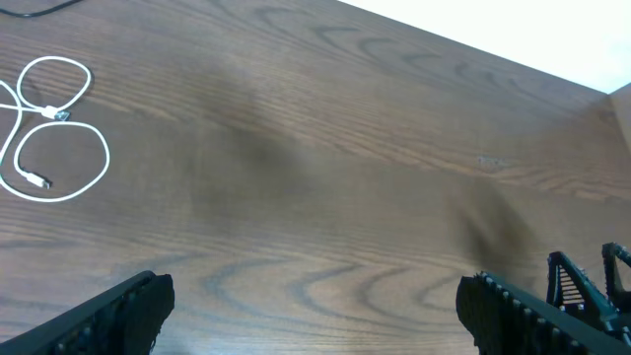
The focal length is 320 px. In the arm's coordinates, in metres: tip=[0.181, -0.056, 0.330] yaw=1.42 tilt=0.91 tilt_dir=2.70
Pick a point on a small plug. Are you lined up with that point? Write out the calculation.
Small plug: pixel (34, 177)
Where the gripper would land, going straight down: (219, 306)
Error right in the picture ≈ -0.225 m
Error up in the picture ≈ 0.135 m
Picture right, in the arm's axes = (cos(yaw), sin(yaw)) = (cos(1.42), sin(1.42)) = (0.150, 0.989)
Picture up, in the arm's axes = (-sin(yaw), cos(yaw)) = (-0.989, 0.150)
Move = error right × picture right + error up × picture up = -0.225 × (0.150, 0.989) + 0.135 × (-0.989, 0.150) = (-0.167, -0.202) m
Target = tip + move = (0.181, -0.056) + (-0.167, -0.202) = (0.014, -0.258) m
Distance to move = √((-0.167)² + (-0.202)²) = 0.262 m
Lined up (within 0.02 m)? 0.262 ≥ 0.02, so no
